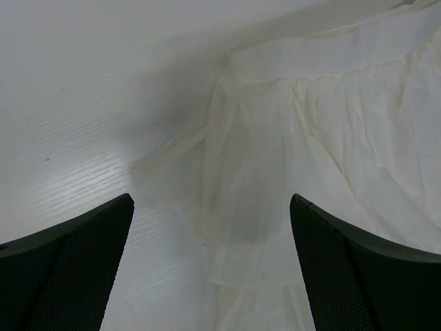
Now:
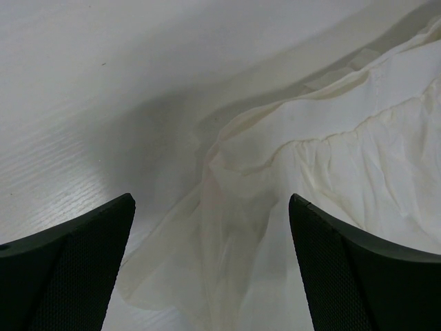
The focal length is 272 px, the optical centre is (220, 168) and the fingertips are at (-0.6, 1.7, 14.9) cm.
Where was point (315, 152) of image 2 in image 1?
[306, 89]
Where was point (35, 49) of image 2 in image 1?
out of view
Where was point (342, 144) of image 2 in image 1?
[330, 87]
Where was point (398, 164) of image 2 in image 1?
[378, 118]
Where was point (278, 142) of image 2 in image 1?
[276, 74]
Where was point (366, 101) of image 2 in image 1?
[354, 54]
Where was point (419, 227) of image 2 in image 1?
[391, 177]
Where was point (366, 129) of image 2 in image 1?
[352, 79]
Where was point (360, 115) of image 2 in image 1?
[348, 65]
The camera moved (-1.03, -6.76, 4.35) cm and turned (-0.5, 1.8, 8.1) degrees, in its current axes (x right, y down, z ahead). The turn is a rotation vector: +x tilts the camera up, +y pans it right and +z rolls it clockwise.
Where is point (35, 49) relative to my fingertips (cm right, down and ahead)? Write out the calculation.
In image 1: out of view, so can't triangulate
Depth by eye: about 17.1 cm
Right of the camera: about -11.8 cm
Down from the camera: about -7.6 cm
From the fingertips = (right, down, depth) - fingertips = (-11.8, -7.6, 17.1) - (-0.6, 1.7, 14.9) = (-11.2, -9.3, 2.2) cm
Would closing now pinch that exact spot? no
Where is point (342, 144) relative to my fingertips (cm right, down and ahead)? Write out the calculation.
In image 1: (330, 87)
Lens distortion: small
With the camera's turn undone = (330, 87) rotated by (0.5, -1.8, -8.1) degrees = (308, 71)
Shift in y = 71 - 144 = -73 px
Pixels from centre = 71 - 168 = -97 px
Depth = (focal length * move down - pixels from centre * move ahead) / shift = (272 * (-6.76) - (-97) * 4.35) / (-73) = (-1838.72 - (-421.95)) / (-73) = -1416.77 / (-73) = 19.4 cm
Right of the camera = (x - centre x) * depth / focal length = (342 - 220) * 19.4 / 272 = 8.7 cm
Down from the camera = (y - centre y) * depth / focal length = (144 - 168) * 19.4 / 272 = -1.7 cm
From the fingertips = (right, down, depth) - fingertips = (8.7, -1.7, 19.4) - (-0.6, 1.7, 14.9) = (9.3, -3.4, 4.5) cm
Would closing now pinch that exact spot? no
